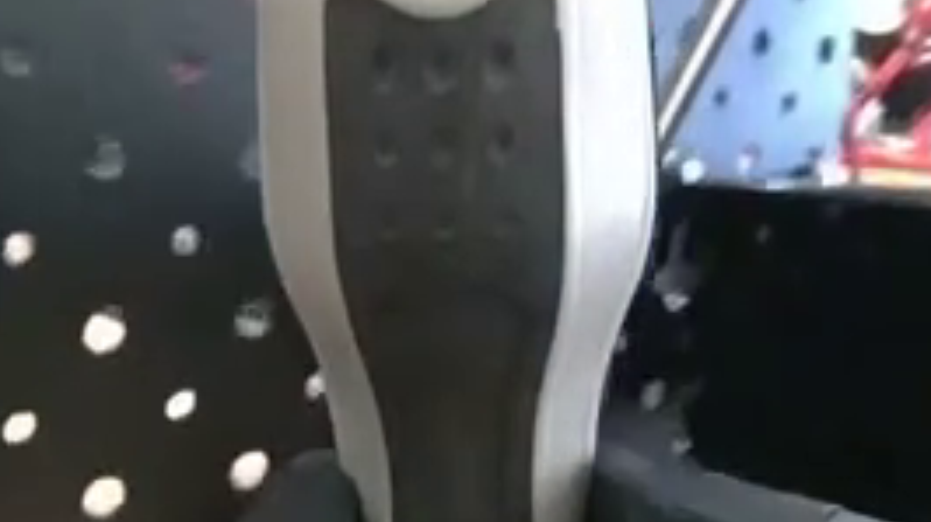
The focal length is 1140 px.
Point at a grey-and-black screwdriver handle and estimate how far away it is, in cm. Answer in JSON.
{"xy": [456, 99], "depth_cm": 8.0}
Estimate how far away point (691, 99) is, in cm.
21.9
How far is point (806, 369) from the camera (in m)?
0.196
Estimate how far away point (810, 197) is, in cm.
19.1
